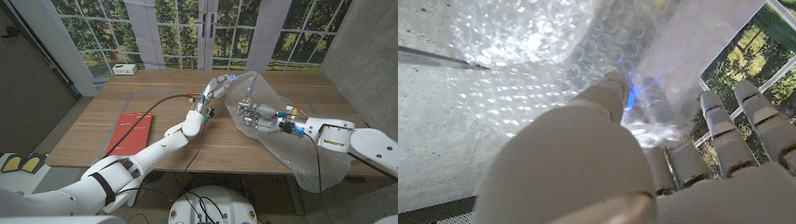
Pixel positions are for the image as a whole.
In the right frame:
how far away is the point at (790, 112) from the camera in this shot
A. 379 mm
B. 534 mm
=> A
How far is the point at (470, 140) away from the point at (421, 38)?
A. 489 mm
B. 336 mm
=> A
Tell me how far into the scene the point at (762, 75) sits, measured from the camera.
A. 421 mm
B. 154 mm
C. 94 mm
D. 255 mm
=> A
depth check: the point at (488, 151) vs the point at (795, 104), which is farther
A. the point at (795, 104)
B. the point at (488, 151)
=> B
